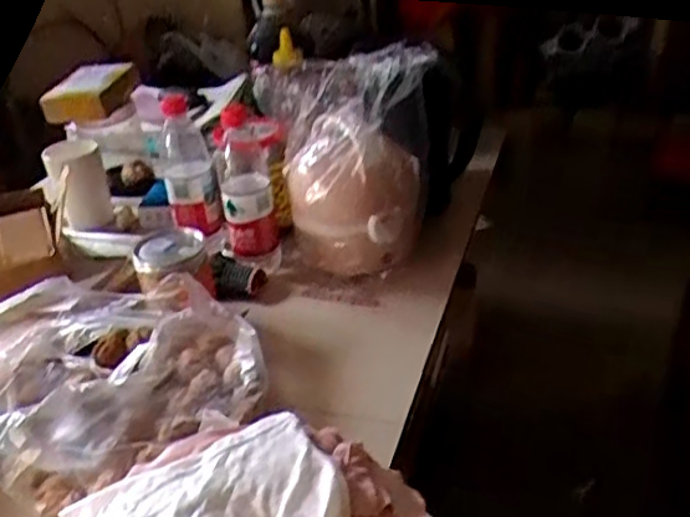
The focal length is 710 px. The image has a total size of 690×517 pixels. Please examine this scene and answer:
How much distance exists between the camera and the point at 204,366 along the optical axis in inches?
28.39

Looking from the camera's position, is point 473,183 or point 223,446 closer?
point 223,446

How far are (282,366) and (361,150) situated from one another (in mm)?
260

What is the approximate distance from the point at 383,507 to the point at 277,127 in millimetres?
501

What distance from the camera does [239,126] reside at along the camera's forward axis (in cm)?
84.9

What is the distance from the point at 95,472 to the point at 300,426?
0.179 m

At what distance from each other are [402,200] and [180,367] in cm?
33.3

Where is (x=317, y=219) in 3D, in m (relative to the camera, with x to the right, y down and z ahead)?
(-0.032, -0.045, 0.828)

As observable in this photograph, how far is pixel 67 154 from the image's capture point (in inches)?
39.62

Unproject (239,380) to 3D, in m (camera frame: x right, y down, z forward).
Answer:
(-0.104, 0.120, 0.702)

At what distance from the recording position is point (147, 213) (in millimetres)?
1008

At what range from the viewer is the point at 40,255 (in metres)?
0.843

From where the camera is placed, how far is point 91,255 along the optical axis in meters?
0.935

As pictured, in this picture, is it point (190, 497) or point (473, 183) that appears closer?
point (190, 497)

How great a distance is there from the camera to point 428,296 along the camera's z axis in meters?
0.834

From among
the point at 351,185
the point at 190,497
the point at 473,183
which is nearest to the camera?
the point at 190,497

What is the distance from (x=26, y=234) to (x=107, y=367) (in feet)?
0.704

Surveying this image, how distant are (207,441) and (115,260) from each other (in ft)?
1.222

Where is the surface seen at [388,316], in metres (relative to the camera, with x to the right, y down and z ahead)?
(0.051, 0.068, 0.835)

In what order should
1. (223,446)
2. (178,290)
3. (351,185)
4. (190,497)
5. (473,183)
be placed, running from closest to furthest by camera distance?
1. (190,497)
2. (223,446)
3. (178,290)
4. (351,185)
5. (473,183)

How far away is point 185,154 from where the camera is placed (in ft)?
2.981

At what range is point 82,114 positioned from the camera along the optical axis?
3.476 feet

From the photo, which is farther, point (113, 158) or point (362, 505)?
point (113, 158)
